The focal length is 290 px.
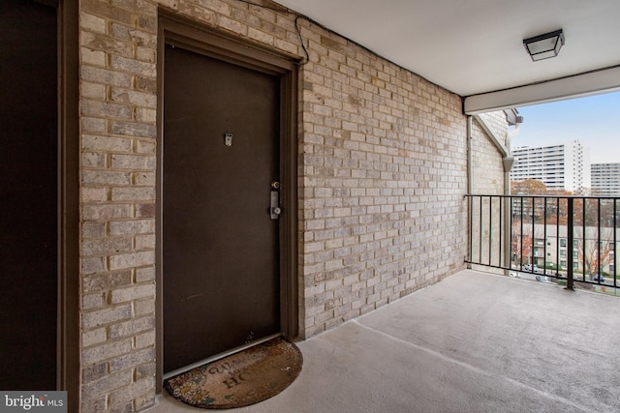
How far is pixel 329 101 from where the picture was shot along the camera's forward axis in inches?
95.8

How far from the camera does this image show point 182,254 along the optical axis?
6.04 feet

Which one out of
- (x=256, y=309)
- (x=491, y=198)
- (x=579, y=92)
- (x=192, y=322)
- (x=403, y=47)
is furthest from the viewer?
(x=491, y=198)

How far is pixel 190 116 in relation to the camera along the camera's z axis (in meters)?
1.85

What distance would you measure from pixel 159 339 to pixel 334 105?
2.10 metres

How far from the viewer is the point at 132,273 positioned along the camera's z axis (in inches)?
58.6

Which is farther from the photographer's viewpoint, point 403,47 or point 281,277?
point 403,47

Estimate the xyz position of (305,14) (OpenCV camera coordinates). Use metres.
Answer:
(-0.03, -1.46, 2.21)

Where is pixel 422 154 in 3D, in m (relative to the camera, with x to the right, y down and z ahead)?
(1.37, -0.64, 3.54)

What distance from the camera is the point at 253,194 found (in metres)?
2.19

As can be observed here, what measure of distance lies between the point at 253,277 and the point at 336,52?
2.00 metres

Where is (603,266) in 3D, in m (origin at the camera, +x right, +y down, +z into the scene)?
(4.08, 0.84, 4.05)

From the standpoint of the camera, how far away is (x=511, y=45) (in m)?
2.75

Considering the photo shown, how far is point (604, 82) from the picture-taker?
3.26 metres

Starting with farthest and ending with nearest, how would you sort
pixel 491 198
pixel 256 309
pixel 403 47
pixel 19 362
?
1. pixel 491 198
2. pixel 403 47
3. pixel 256 309
4. pixel 19 362

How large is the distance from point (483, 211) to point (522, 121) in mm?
2599

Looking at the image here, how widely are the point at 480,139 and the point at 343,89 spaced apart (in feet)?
11.2

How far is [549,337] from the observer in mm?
2338

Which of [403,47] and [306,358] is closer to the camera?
[306,358]

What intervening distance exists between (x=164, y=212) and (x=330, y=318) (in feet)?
5.15

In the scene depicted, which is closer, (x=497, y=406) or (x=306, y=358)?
(x=497, y=406)

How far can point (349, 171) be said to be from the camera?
2.59 m

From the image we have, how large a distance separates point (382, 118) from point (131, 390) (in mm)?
2868
